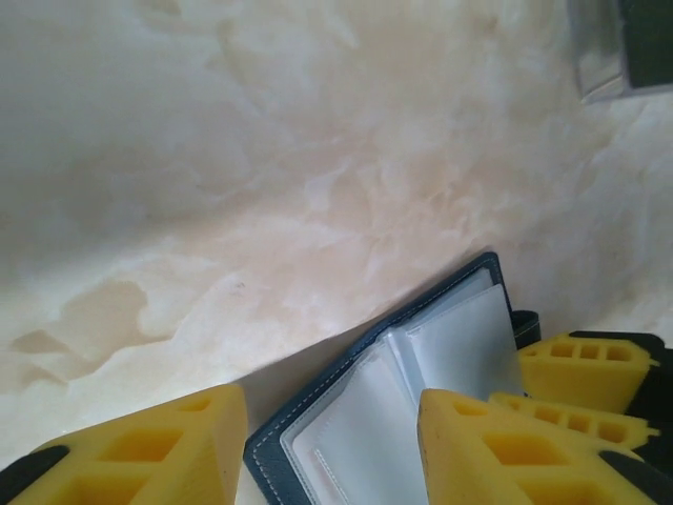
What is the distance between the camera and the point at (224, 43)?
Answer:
Roughly 145 millimetres
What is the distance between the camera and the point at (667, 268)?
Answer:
Roughly 317 millimetres
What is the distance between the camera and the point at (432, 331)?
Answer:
Roughly 190 millimetres
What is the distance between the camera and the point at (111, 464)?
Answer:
Roughly 59 millimetres
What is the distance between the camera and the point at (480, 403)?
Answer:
Roughly 81 millimetres
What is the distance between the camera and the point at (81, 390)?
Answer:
Roughly 137 millimetres
